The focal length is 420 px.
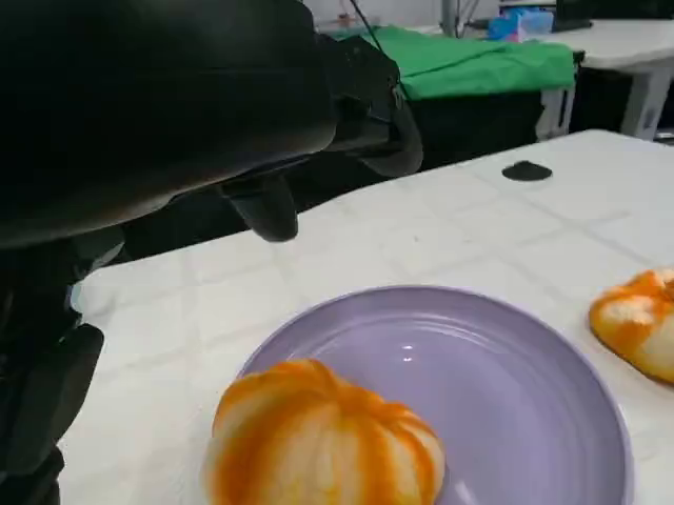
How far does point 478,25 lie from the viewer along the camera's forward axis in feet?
4.506

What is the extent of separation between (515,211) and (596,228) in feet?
0.256

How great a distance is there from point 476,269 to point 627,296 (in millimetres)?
118

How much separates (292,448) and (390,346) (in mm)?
129

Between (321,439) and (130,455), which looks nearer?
(321,439)

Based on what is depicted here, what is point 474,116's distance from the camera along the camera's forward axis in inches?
27.78

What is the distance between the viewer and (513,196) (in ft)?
1.541

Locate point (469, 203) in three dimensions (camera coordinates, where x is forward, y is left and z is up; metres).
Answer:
(0.468, -0.143, 0.057)

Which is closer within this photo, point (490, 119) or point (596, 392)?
point (596, 392)

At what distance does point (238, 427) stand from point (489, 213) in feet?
1.168

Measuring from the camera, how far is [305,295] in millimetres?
356

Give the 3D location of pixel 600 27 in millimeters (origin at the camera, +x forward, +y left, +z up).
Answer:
(1239, -781, 688)

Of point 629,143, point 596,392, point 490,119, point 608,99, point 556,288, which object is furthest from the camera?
point 608,99

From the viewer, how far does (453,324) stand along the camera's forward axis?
0.283 metres

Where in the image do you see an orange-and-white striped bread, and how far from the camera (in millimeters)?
(328, 436), 165 millimeters

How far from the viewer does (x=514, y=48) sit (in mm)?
741

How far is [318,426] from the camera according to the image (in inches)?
6.61

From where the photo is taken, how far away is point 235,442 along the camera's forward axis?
0.167 metres
